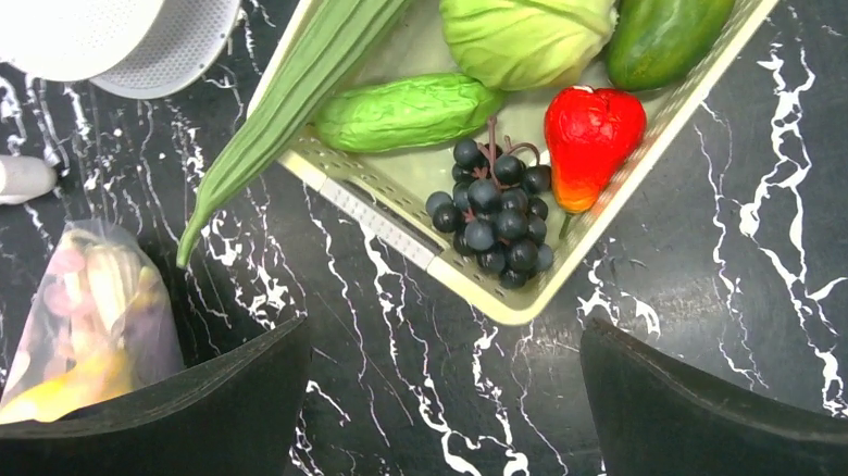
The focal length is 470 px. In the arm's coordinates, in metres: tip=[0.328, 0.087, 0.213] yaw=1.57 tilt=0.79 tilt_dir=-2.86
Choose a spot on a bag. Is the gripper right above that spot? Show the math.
Bag: at (99, 348)
Where the gripper would land: (505, 271)
Error right in the image: about -0.279 m
Error up in the image: about -0.058 m
Image right, in the arm's axes = (cos(yaw), sin(yaw)) = (cos(1.57), sin(1.57)) = (0.001, 1.000)
Image up, in the arm's axes = (-sin(yaw), cos(yaw)) = (-1.000, 0.001)
Move = error right * image right + error up * image up = -0.279 * (0.001, 1.000) + (-0.058) * (-1.000, 0.001) = (0.058, -0.279) m
Target = tip + move = (0.328, 0.087) + (0.058, -0.279) = (0.386, -0.192) m
Length of the move = sqrt(0.058^2 + (-0.279)^2) = 0.285 m
Lined up (within 0.02 m)? 0.285 >= 0.02, so no
